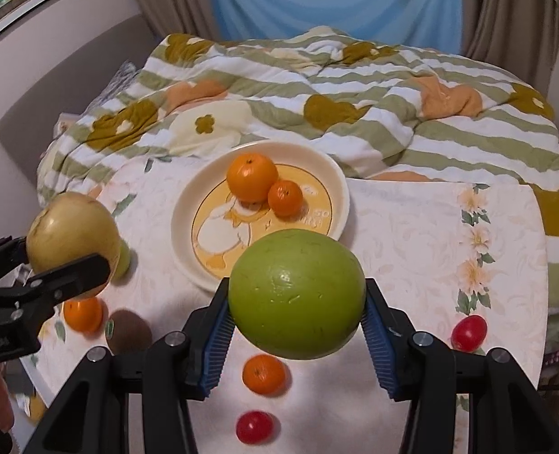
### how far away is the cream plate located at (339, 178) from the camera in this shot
The estimated depth of the cream plate located at (339, 178) from the camera is 280 millimeters.

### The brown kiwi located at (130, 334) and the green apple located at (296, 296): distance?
The direct distance between the brown kiwi located at (130, 334) and the green apple located at (296, 296) works out to 224 millimeters.

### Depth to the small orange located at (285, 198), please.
The estimated depth of the small orange located at (285, 198) from the camera is 281 millimeters.

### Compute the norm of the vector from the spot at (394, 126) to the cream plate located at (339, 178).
The spot at (394, 126) and the cream plate located at (339, 178) are 397 millimeters apart.

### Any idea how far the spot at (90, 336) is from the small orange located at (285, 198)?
Between the spot at (90, 336) and the small orange located at (285, 198), the distance is 304 millimeters.

